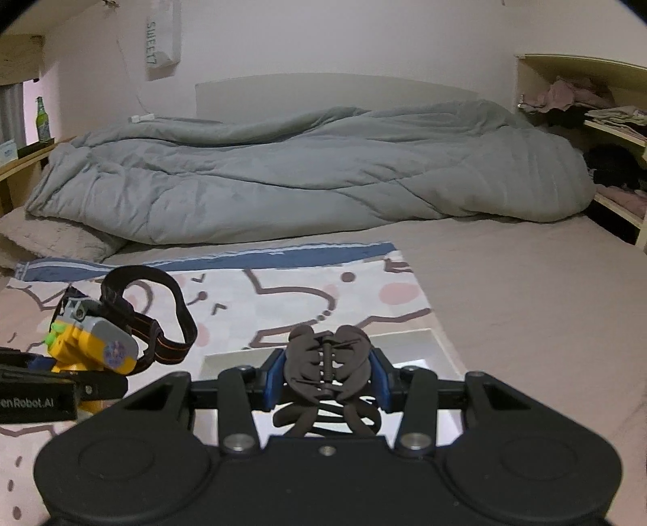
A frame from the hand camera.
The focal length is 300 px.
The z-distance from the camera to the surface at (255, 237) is 26.3in.
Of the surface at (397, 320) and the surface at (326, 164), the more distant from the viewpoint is the surface at (326, 164).
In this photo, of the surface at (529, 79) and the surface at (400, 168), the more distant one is the surface at (529, 79).
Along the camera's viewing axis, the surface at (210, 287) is 18.9in out.
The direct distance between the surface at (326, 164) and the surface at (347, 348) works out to 25.4in.
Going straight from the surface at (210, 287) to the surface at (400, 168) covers 20.4in.
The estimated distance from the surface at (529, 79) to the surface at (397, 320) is 55.7in.
